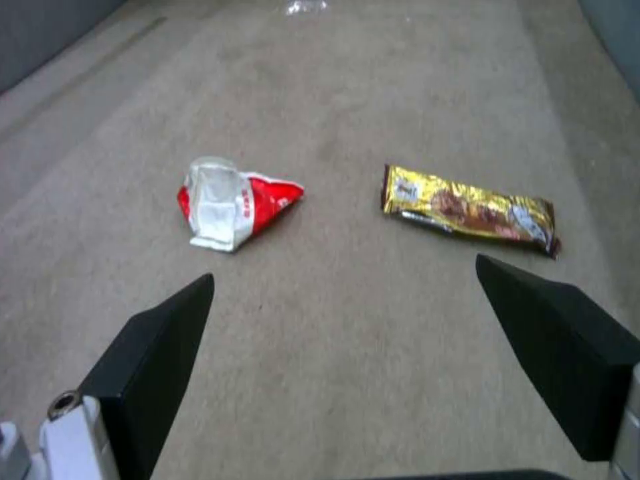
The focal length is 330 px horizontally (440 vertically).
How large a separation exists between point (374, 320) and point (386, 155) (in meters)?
0.227

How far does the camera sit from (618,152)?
17.97 inches

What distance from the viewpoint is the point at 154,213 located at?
0.459 metres

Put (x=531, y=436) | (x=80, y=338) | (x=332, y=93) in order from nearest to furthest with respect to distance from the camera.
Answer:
(x=531, y=436) < (x=80, y=338) < (x=332, y=93)

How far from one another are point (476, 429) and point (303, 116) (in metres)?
0.447

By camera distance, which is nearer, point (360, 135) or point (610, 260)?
point (610, 260)

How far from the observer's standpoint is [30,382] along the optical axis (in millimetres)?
324

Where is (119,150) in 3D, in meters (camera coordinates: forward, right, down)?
(0.561, -0.343, -0.115)

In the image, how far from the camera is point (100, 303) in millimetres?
373

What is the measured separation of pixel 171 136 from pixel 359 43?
1.430ft

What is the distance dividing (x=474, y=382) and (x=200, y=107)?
0.569 metres

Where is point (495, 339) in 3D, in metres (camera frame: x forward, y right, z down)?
(0.314, 0.167, 0.071)

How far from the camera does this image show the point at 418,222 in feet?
1.340

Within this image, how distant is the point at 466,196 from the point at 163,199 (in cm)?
41.3

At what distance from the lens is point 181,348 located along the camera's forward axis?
10.1cm

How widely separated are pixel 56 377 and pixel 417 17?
2.850ft

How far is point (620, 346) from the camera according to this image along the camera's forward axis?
7.6 centimetres

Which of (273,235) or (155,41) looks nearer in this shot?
(273,235)

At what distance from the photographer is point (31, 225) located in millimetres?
463

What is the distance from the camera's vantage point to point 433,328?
32.6cm

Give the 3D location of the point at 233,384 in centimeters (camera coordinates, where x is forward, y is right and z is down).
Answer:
(30.7, -8.0, 10.1)

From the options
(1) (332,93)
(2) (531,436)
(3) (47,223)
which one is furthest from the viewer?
(1) (332,93)

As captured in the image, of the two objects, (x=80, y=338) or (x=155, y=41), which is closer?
(x=80, y=338)
